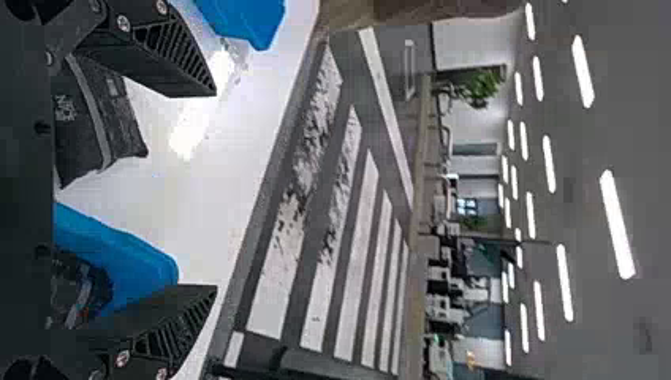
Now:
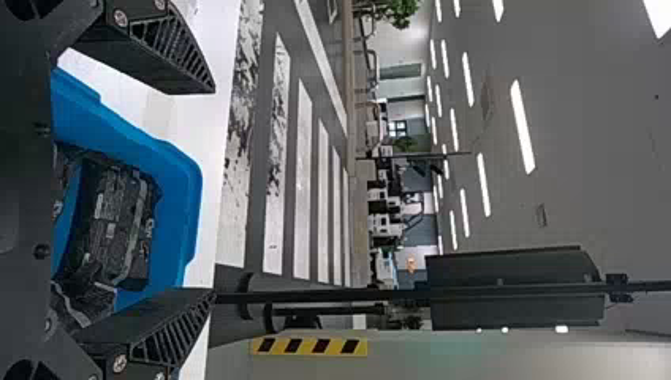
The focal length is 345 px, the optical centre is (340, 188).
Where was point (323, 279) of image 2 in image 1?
[367, 362]
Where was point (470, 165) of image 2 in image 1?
[549, 257]
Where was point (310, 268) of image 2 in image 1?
[354, 347]
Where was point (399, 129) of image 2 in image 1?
[469, 206]
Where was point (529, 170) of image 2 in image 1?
[626, 275]
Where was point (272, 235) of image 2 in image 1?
[317, 305]
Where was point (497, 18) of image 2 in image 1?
[586, 106]
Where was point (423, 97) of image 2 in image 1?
[497, 176]
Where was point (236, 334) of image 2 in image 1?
out of view
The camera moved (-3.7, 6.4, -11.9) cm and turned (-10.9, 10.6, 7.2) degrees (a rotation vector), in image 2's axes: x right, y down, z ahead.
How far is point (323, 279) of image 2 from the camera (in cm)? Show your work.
In image 1: (367, 362)
Lens distortion: small
Without the rotation = (367, 362) rotated by (10.9, -10.6, -7.2) degrees = (319, 285)
Disparity in y = 285 - 279 = 6 px, too small to triangulate
Depth: about 446.9 cm
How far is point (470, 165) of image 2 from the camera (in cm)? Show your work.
In image 1: (549, 257)
Lens distortion: small
Without the rotation = (549, 257) rotated by (10.9, -10.6, -7.2) degrees = (470, 167)
Disparity in y = 167 - 165 = 2 px, too small to triangulate
Depth: about 807.7 cm
